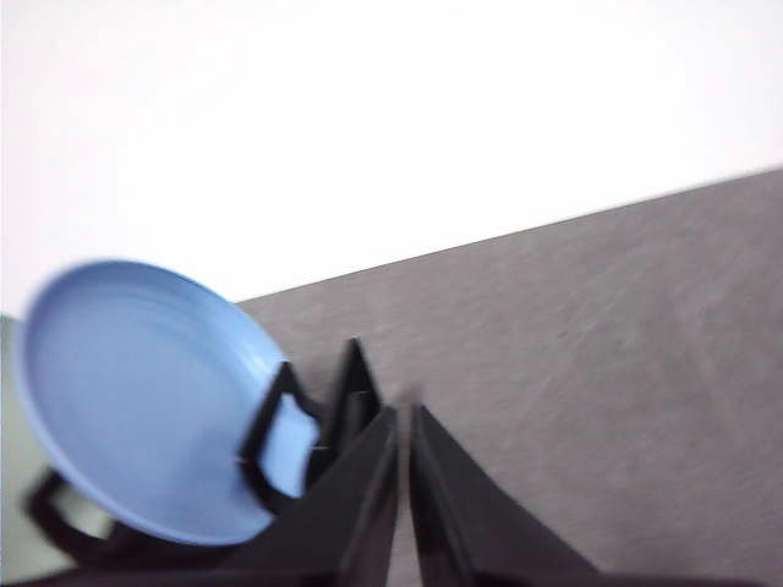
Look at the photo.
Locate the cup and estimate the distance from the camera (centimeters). I don't see any cup in this image.
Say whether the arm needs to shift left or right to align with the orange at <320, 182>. I can't find the orange in this picture.
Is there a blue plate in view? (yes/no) Yes.
